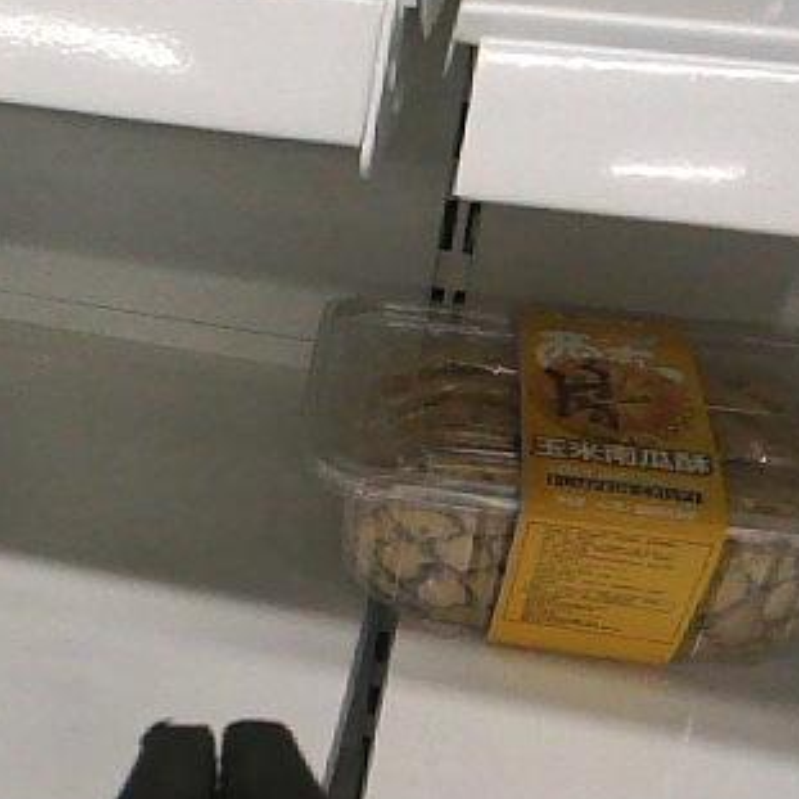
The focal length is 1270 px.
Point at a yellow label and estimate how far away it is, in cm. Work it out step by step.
Pixel: (623, 520)
Opposite edges: (523, 479), (725, 501)
Size in pixels = √((725 − 523)² + (501 − 479)²) = 203 px
Physical size ≈ 7.1 cm
Distance from the camera = focal length × physical size / size in pixels = 1270 × 7.1 / 203 = 44.4 cm
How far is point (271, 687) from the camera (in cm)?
51.2
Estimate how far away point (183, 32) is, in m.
0.26
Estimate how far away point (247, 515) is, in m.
0.61
